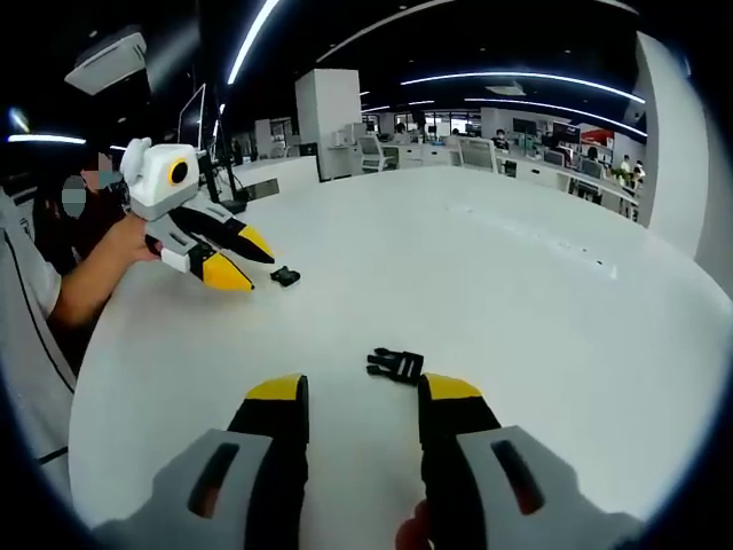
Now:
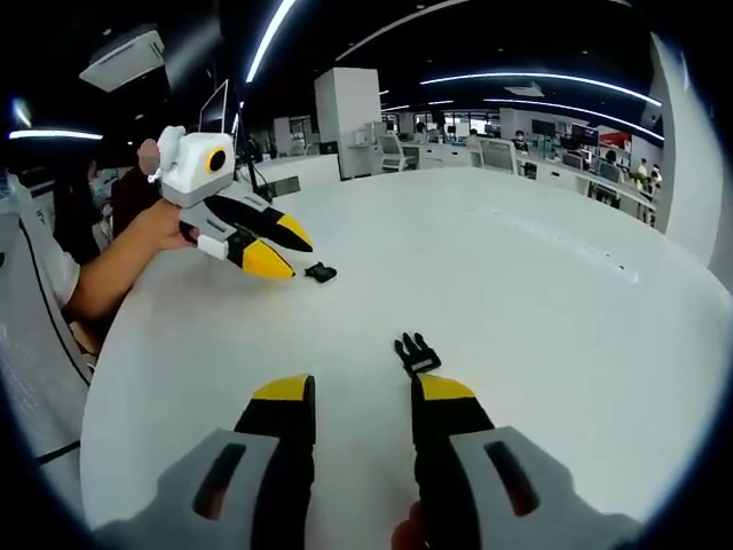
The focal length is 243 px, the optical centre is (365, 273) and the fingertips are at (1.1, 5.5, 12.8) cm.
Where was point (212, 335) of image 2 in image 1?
[184, 344]
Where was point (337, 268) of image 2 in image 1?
[300, 272]
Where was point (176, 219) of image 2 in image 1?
[143, 232]
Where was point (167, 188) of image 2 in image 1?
[134, 201]
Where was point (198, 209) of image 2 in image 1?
[163, 221]
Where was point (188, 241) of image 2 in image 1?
[154, 254]
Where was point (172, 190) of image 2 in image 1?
[137, 203]
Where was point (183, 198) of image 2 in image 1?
[147, 211]
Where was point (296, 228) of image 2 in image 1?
[256, 239]
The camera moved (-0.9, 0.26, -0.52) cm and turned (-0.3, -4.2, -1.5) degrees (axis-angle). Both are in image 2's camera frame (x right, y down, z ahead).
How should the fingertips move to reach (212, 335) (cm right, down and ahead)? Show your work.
Match in image 1: (184, 344)
Lens distortion: too large to triangulate
Depth by eye ≈ 16.9 cm
Right of the camera ≈ -12.7 cm
Down from the camera ≈ 5.2 cm
From the fingertips = (right, down, depth) - fingertips = (-12.7, 5.2, 16.9) - (1.1, 5.5, 12.8) = (-13.8, -0.3, 4.1) cm
Between the fingers? no
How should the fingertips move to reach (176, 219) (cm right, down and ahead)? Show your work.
Match in image 1: (143, 232)
Lens distortion: too large to triangulate
Depth by eye ≈ 19.4 cm
Right of the camera ≈ -19.8 cm
Down from the camera ≈ -5.7 cm
From the fingertips = (right, down, depth) - fingertips = (-19.8, -5.7, 19.4) - (1.1, 5.5, 12.8) = (-20.9, -11.2, 6.6) cm
Between the fingers? no
